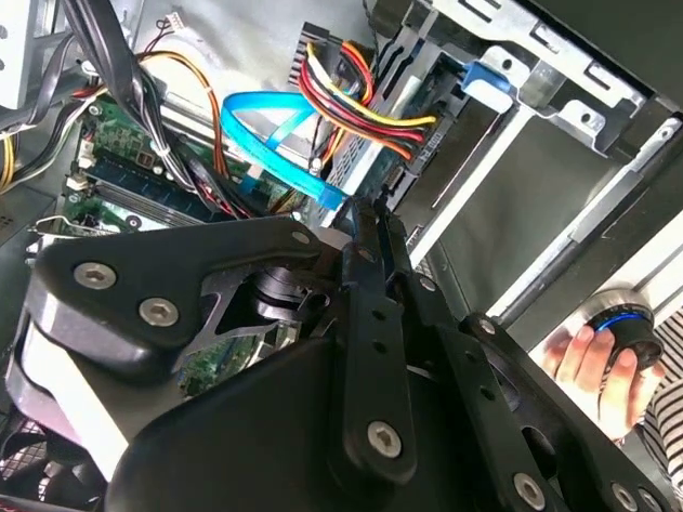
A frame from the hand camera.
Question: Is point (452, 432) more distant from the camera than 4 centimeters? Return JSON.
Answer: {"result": true}

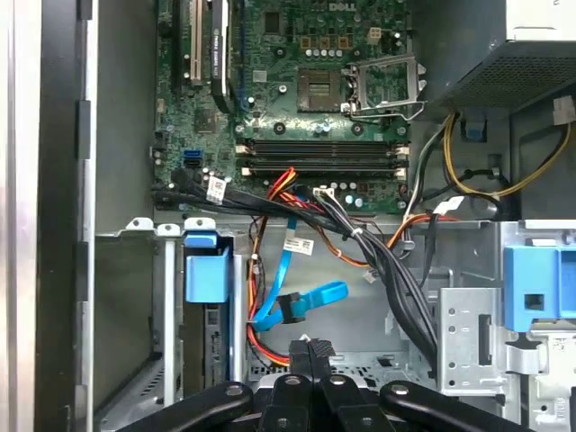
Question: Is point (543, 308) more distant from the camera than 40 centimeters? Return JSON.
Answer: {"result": false}

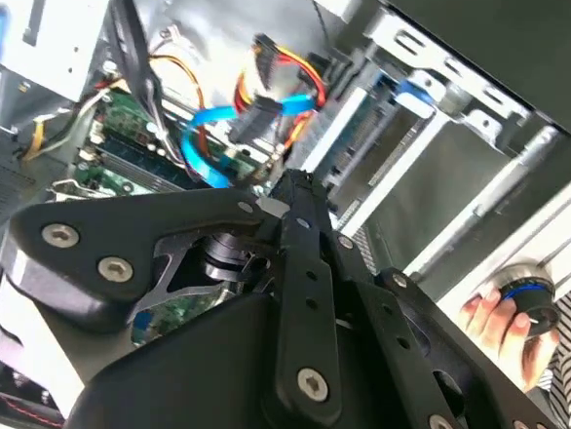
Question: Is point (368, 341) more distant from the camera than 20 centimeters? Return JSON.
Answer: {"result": false}

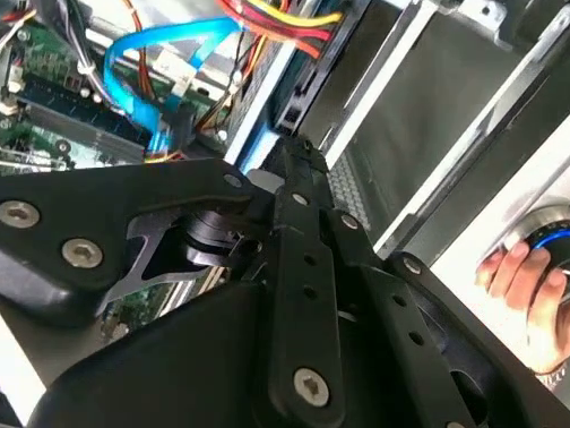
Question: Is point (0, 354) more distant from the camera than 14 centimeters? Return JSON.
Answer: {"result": false}

